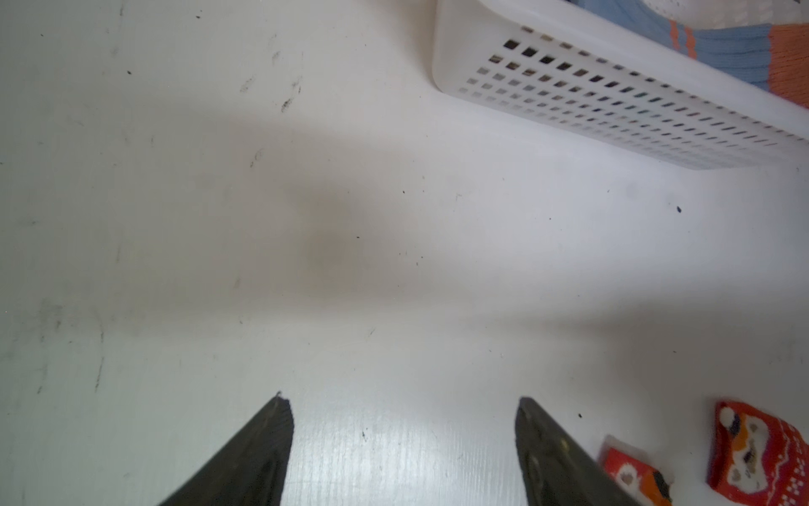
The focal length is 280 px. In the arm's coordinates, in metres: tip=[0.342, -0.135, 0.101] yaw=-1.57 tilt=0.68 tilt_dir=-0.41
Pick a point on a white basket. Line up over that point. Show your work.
White basket: pixel (612, 100)
Going straight down, the gripper lands at: (361, 358)
Error right in the picture ≈ 0.134 m
Error up in the picture ≈ 0.143 m
Picture right, in the arm's axes = (cos(yaw), sin(yaw)) = (cos(-1.57), sin(-1.57)) = (0.001, -1.000)
Picture up, in the arm's axes = (-sin(yaw), cos(yaw)) = (1.000, 0.001)
Move = error right × picture right + error up × picture up = 0.134 × (0.001, -1.000) + 0.143 × (1.000, 0.001) = (0.143, -0.134) m
Target = tip + move = (0.342, -0.135) + (0.143, -0.134) = (0.485, -0.269) m
Distance to move = √(0.143² + (-0.134)²) = 0.196 m
Lined up to begin with (within 0.02 m)? 0.196 ≥ 0.02, so no
